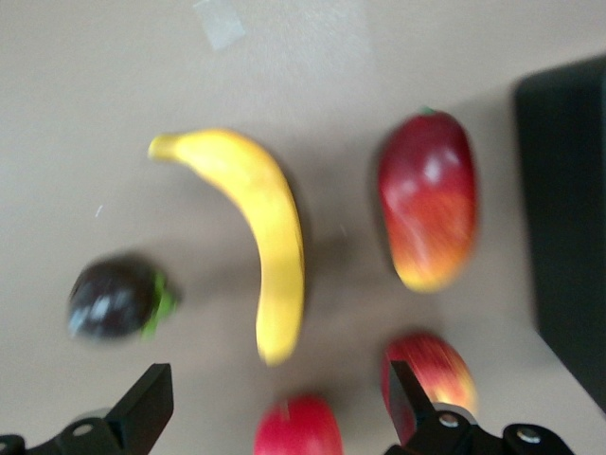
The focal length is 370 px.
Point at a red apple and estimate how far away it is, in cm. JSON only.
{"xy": [299, 426], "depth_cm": 29.3}
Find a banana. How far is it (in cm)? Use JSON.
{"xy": [225, 158], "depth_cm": 23.4}
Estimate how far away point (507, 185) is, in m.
0.280
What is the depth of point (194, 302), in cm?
30.5
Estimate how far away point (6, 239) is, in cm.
28.4
